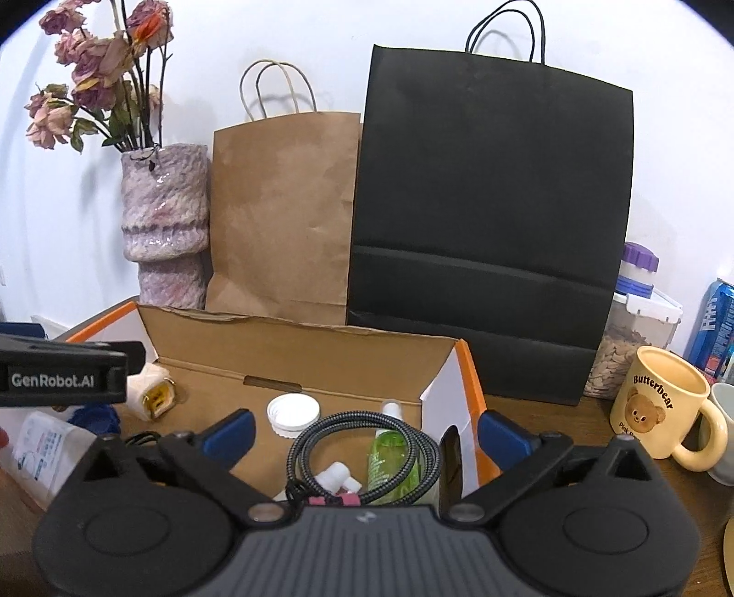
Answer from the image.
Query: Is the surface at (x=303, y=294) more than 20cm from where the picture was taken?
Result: Yes
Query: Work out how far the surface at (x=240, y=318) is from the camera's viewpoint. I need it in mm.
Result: The surface at (x=240, y=318) is at a depth of 282mm.
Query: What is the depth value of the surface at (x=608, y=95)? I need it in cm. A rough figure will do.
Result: From the viewpoint of this photo, the surface at (x=608, y=95) is 19cm away.
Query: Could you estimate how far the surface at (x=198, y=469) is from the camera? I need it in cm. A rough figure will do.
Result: From where the picture was taken, the surface at (x=198, y=469) is about 7cm away.
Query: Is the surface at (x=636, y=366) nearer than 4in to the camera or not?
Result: No
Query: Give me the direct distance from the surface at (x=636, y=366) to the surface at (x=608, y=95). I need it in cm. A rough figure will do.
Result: The segment joining the surface at (x=636, y=366) and the surface at (x=608, y=95) has a length of 25cm.
